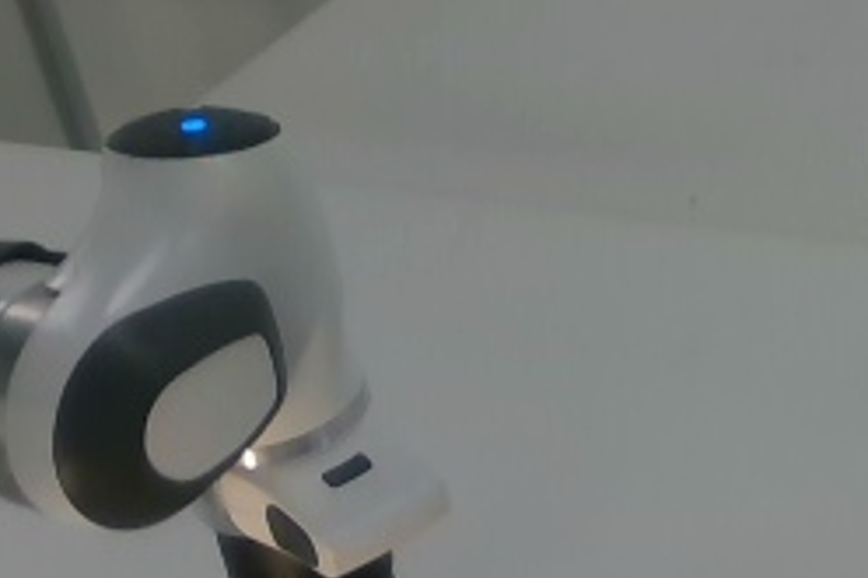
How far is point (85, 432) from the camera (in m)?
0.78
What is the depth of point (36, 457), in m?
0.79
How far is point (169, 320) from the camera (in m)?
0.80
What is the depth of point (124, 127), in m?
0.85
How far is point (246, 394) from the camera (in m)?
0.83
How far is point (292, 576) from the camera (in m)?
0.93
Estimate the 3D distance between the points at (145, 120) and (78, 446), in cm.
14.8
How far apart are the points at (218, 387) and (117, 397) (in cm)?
4.5
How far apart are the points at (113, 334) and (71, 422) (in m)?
0.04
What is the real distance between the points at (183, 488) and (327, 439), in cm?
9.5
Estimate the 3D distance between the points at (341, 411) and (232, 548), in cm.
8.5
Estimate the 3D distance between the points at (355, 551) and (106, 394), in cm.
13.7
